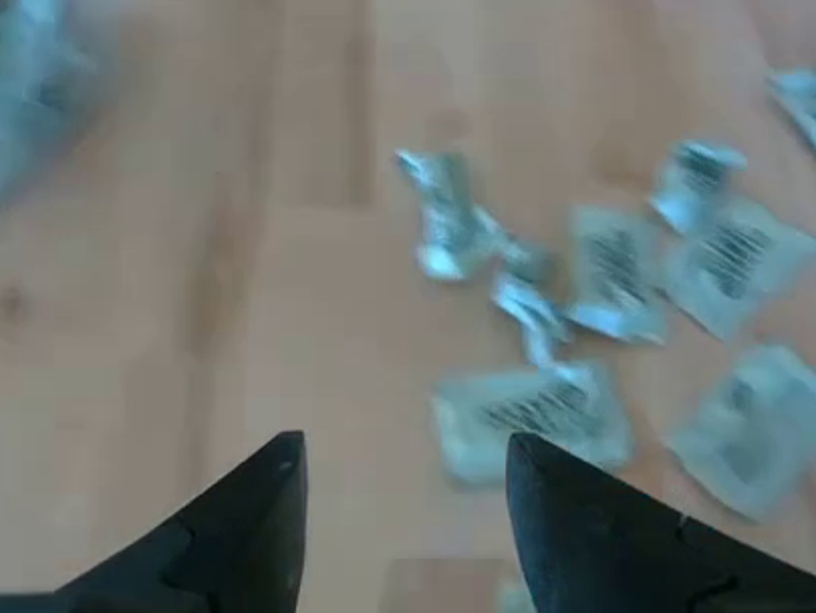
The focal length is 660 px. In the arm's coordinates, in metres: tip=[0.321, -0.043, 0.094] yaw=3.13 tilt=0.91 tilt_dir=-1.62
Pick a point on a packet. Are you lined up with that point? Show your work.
Packet: at (772, 414)
Where the gripper would land if it went straight down: (373, 579)
Gap right in the image ≈ 0.128 m
Gap up in the image ≈ 0.049 m
Image right, in the arm's axes = (cos(yaw), sin(yaw)) = (cos(3.13), sin(3.13)) = (-1.000, 0.012)
Image up, in the arm's axes = (-sin(yaw), cos(yaw)) = (-0.012, -1.000)
Move = gap right × image right + gap up × image up = 0.128 × (-1.000, 0.012) + 0.049 × (-0.012, -1.000) = (-0.129, -0.047) m
New position = tip + move = (0.321, -0.043) + (-0.129, -0.047) = (0.192, -0.090) m
Distance to move = √((-0.129)² + (-0.047)²) = 0.137 m
Lined up (within 0.02 m)? 0.137 ≥ 0.02, so no
